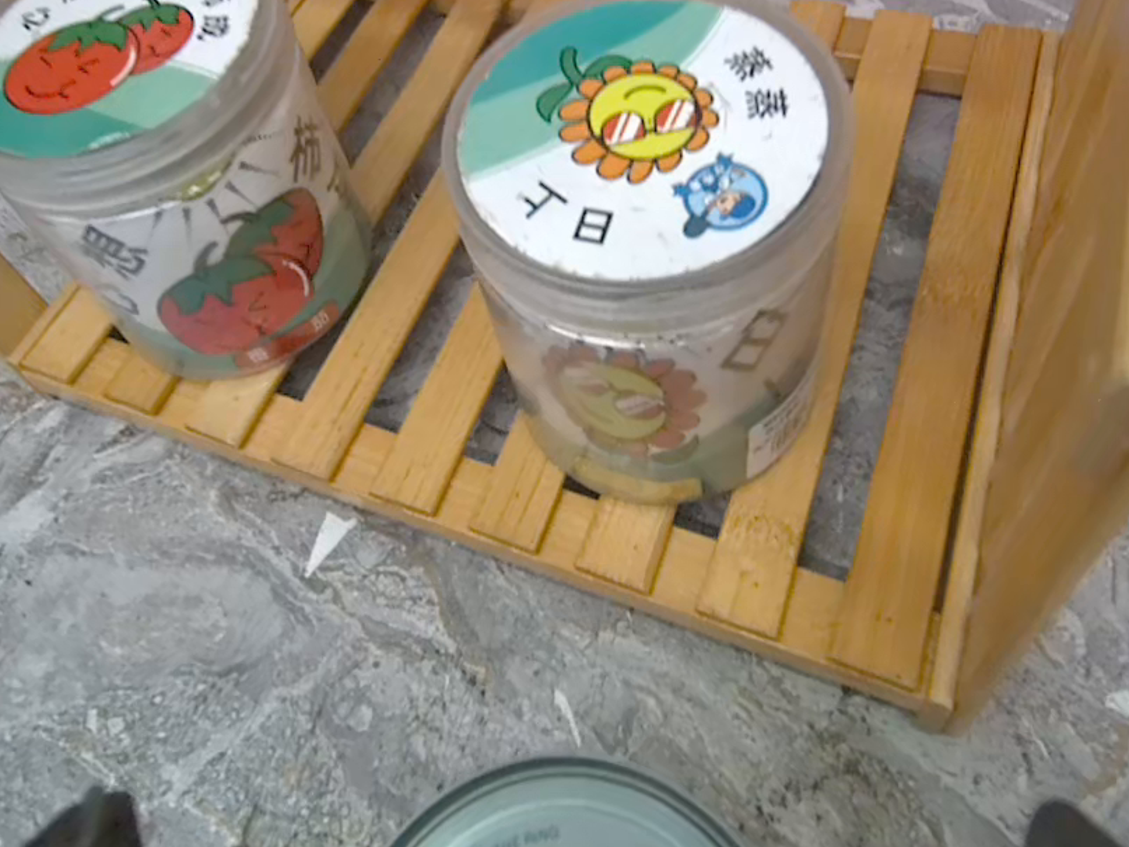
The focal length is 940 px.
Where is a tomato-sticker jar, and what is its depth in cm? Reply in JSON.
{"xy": [130, 95], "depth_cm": 21.9}
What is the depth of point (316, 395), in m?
0.271
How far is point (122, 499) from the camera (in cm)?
28.8
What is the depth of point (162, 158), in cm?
21.5
